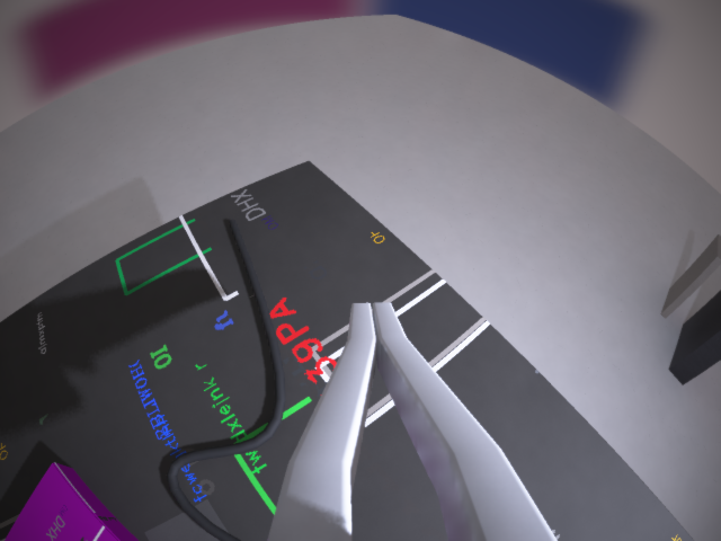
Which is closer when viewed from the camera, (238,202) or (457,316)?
(457,316)

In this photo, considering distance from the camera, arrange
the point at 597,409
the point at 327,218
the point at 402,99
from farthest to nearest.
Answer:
the point at 402,99 > the point at 597,409 > the point at 327,218

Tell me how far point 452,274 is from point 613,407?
0.81 meters

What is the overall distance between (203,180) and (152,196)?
272mm

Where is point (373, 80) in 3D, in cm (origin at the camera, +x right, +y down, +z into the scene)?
(10.2, -149.5, 247.4)

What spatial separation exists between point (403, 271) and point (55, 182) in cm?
242.5

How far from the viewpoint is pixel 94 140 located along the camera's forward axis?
1.86 m

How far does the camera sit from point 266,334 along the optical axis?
209 mm

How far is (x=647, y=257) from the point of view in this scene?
57.71 inches

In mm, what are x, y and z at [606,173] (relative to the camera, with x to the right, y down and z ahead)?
(1727, -684, 1964)

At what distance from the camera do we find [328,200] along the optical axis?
0.30 m

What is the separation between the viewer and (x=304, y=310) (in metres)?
0.23

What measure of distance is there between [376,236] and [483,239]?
1269 mm

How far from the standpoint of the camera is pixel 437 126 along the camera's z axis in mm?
2037

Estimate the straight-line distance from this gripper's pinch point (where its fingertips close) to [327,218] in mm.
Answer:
157

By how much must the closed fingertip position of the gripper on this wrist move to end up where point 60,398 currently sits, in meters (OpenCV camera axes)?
(-0.211, 0.068, 0.022)

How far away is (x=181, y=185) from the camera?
1.54 meters

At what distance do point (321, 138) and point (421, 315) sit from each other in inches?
71.26

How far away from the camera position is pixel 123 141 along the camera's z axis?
182.8 centimetres

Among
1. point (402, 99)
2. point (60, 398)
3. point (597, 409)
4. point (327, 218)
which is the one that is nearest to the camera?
point (60, 398)

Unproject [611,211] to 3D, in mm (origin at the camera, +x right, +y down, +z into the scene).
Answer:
(1484, -350, 1680)

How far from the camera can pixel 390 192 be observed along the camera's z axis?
62.13 inches

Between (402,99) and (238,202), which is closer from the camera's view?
(238,202)

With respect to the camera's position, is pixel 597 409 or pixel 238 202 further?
pixel 597 409

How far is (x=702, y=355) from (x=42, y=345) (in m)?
1.78

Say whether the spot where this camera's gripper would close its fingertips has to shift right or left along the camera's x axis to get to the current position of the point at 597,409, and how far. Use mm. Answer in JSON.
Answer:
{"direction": "right", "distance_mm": 828}

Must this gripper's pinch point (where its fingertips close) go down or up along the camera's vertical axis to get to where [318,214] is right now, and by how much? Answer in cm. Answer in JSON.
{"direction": "up", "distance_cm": 6.6}
